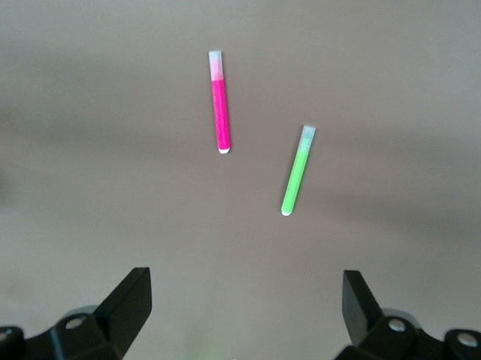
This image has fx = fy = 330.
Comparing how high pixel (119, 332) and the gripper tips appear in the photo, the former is lower.
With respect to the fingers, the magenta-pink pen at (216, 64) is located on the left.
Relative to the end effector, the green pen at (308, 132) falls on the right.
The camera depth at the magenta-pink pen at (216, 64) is 409 mm.
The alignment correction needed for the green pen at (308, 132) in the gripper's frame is 61 mm right and 63 mm up.
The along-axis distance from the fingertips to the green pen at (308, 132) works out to 273 mm.
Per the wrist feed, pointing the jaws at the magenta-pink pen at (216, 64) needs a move up.
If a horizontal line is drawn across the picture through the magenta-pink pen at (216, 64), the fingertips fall below it.
